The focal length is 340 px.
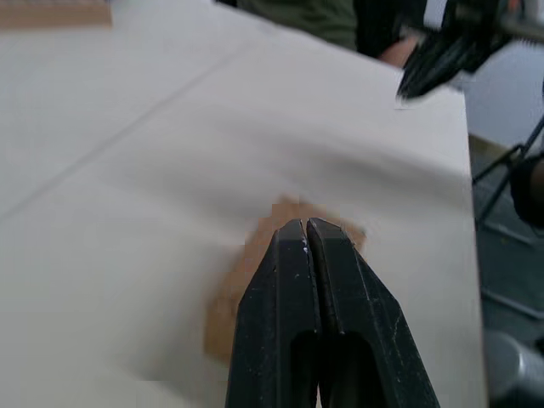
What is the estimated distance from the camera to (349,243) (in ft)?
0.239

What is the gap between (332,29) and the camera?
3.070 feet

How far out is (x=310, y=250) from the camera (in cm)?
7.6

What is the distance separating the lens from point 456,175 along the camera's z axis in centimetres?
44.3

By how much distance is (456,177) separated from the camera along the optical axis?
1.441 ft

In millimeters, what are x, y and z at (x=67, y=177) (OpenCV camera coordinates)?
(-197, -25, 318)

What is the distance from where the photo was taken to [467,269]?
32.5 cm

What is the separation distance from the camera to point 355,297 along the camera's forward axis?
6.1 cm

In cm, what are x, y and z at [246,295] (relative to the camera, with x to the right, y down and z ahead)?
(-0.5, 1.8, 6.6)

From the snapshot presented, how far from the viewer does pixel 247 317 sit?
61 millimetres

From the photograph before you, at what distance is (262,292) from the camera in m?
0.065

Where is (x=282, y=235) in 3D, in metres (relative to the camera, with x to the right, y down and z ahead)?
(0.002, 0.008, 0.080)
